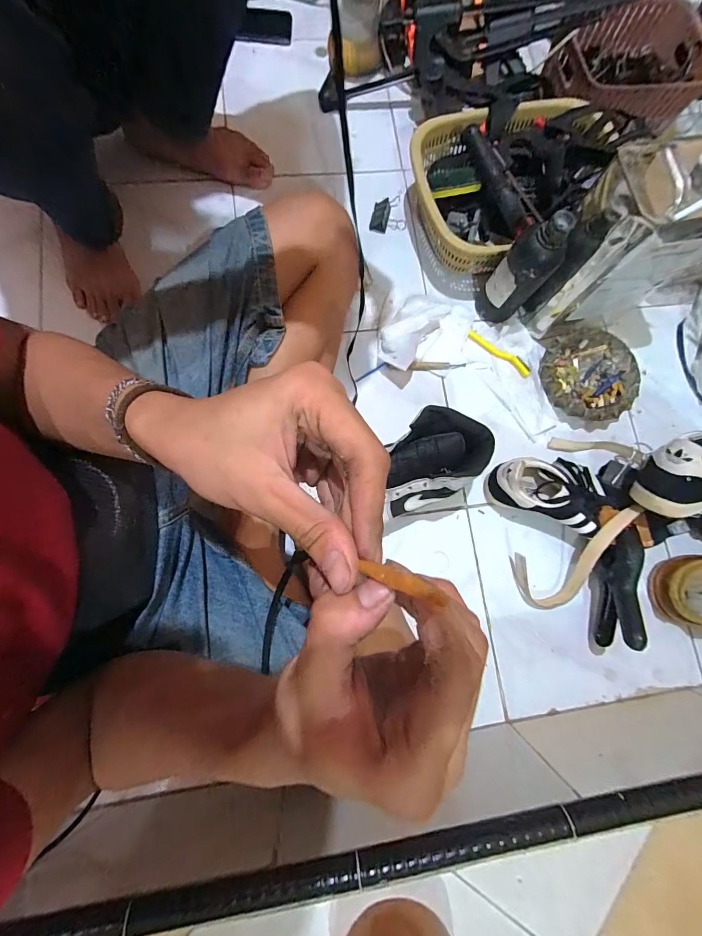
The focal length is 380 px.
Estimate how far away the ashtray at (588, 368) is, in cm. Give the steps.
Edge pixels: (538, 373), (640, 373)
Real size parallel to the image plane ≈ 16.0 cm
Size in pixels = 640 - 538 = 102 px
Distance = focal length × real size / size in pixels = 380 × 16.0 / 102 = 59.6 cm
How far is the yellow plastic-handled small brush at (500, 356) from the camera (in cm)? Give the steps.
Edge pixels: (469, 331), (529, 374)
Real size parallel to the image plane ≈ 11.9 cm
Size in pixels = √((529 - 469)² + (374 - 331)²) = 74 px
Distance = focal length × real size / size in pixels = 380 × 11.9 / 74 = 61.1 cm
